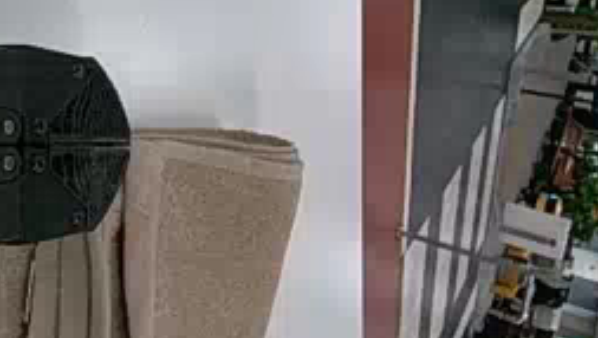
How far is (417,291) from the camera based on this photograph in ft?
15.27

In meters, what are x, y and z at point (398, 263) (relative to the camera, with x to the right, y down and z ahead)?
(0.756, 0.717, 3.935)

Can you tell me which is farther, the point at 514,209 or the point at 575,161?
the point at 575,161

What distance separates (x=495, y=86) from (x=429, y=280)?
7.928ft

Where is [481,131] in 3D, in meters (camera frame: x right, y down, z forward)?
(2.030, -0.425, 5.685)

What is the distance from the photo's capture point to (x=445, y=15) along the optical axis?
356.4cm

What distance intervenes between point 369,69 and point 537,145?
956.3 centimetres

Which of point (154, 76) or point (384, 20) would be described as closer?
point (154, 76)

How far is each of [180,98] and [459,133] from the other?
15.525 feet

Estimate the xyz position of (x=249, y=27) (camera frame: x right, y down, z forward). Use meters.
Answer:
(-0.035, -0.101, 0.359)

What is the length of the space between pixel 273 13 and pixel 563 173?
42.192ft

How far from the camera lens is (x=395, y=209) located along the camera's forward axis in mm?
3535

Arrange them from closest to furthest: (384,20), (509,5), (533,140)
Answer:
(384,20) < (509,5) < (533,140)

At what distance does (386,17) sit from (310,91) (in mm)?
2358

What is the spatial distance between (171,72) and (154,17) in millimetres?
35

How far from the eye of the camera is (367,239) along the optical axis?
3188mm

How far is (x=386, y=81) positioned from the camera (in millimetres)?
2854

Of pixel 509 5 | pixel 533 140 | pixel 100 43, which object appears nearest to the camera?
pixel 100 43

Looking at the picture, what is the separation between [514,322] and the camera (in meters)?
8.98

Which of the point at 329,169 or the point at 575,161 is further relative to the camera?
the point at 575,161

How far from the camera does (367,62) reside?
2577 millimetres

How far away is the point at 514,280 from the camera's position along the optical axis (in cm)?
895.6

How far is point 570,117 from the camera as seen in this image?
13.03 meters
